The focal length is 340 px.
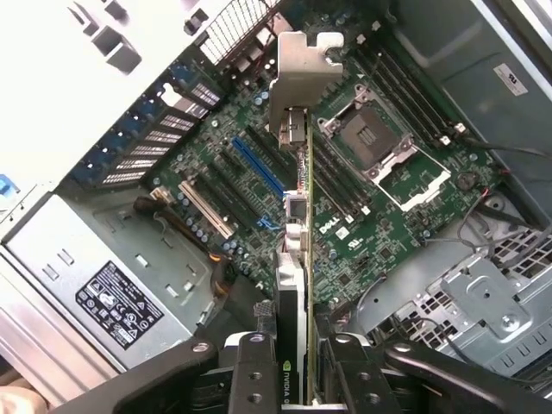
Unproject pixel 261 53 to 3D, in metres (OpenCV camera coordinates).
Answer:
(-0.015, -0.171, 0.368)

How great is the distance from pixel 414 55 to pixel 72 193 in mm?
372

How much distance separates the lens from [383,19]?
0.362m

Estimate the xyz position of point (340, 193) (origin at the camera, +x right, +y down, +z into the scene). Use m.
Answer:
(0.076, -0.021, 0.398)

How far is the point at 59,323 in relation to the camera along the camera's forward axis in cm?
47.5

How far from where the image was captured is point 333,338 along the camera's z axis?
0.109m

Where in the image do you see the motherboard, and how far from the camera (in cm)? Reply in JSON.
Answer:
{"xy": [387, 207], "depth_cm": 40.0}

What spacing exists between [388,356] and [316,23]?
1.228 ft

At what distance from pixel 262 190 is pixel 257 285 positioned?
0.118 metres

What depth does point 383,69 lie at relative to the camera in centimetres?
37.7

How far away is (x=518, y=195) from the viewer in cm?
39.9

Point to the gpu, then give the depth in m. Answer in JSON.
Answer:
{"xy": [297, 249], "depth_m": 0.151}

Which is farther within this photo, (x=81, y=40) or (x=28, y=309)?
(x=28, y=309)

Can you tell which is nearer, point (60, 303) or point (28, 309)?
point (60, 303)

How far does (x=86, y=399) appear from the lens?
0.075 meters

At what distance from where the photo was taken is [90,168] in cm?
30.2

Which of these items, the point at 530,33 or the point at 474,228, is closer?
the point at 530,33

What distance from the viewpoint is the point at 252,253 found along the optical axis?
0.419m

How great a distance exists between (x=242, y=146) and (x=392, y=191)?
183 mm
